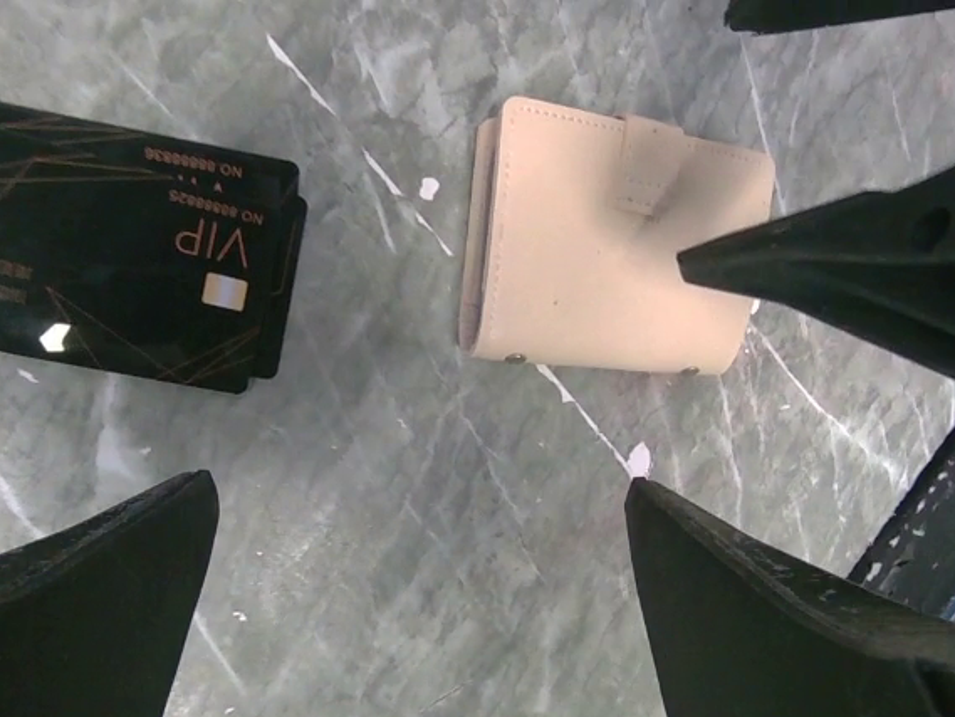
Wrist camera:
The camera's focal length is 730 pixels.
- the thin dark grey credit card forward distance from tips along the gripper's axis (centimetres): 7
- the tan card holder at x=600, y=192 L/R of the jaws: right
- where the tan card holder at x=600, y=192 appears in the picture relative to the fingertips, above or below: above
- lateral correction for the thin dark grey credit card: left
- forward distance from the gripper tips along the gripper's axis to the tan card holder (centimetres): 12
